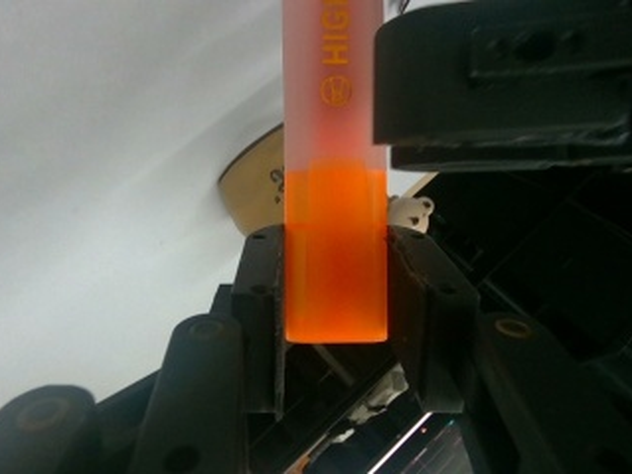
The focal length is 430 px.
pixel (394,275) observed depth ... 3 inches
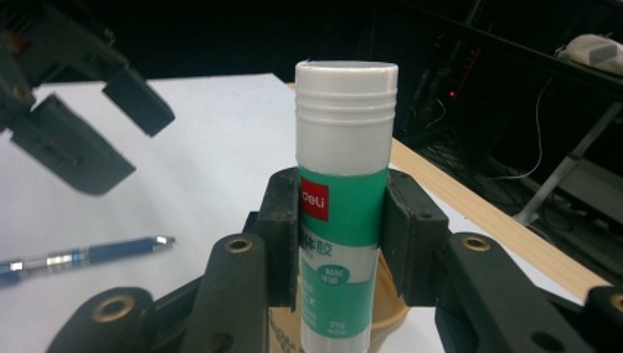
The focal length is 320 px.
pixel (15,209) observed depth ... 9 inches
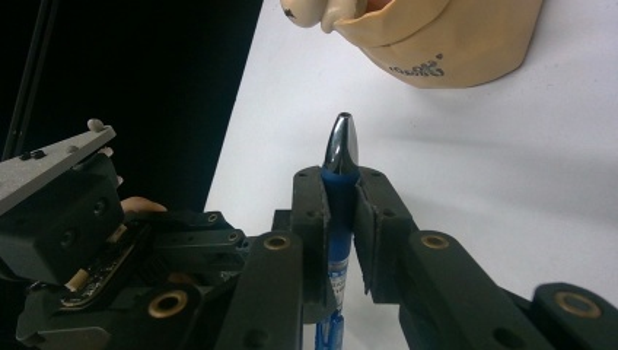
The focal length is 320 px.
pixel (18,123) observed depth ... 35 inches
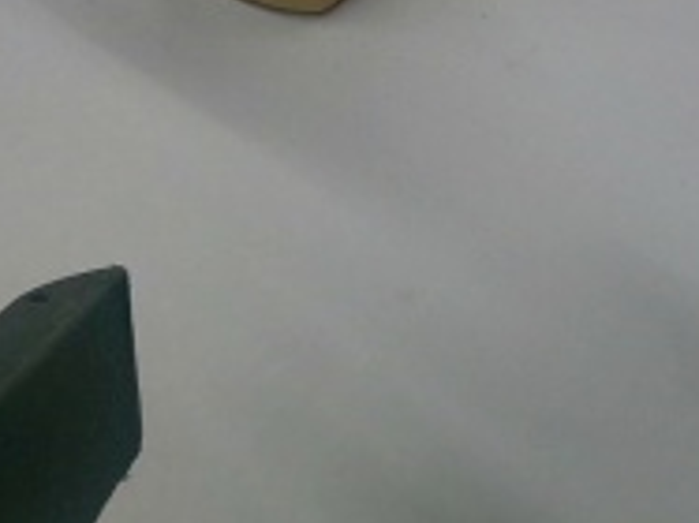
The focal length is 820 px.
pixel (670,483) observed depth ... 6 inches
